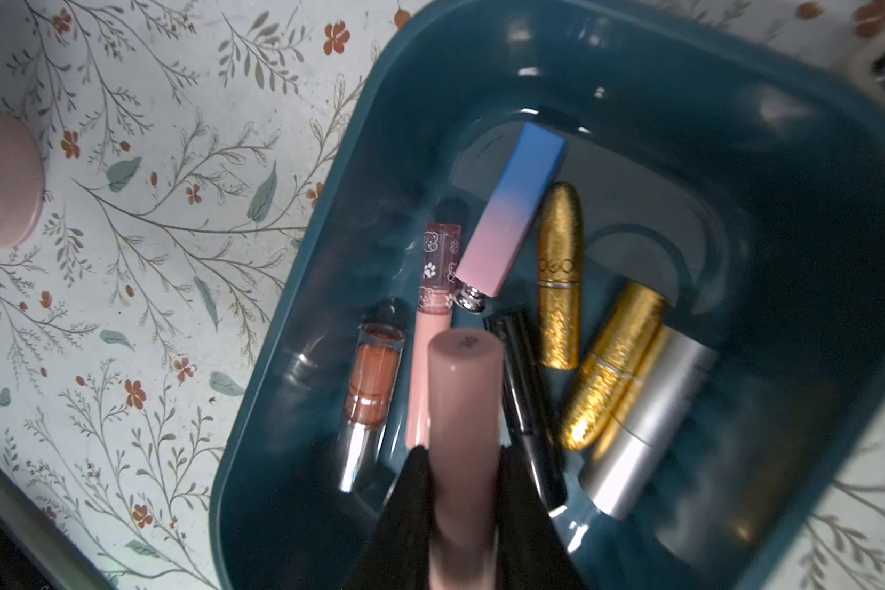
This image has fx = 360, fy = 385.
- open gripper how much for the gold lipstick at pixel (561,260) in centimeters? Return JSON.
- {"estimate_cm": 1.8}
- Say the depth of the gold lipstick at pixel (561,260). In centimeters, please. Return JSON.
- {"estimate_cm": 15.1}
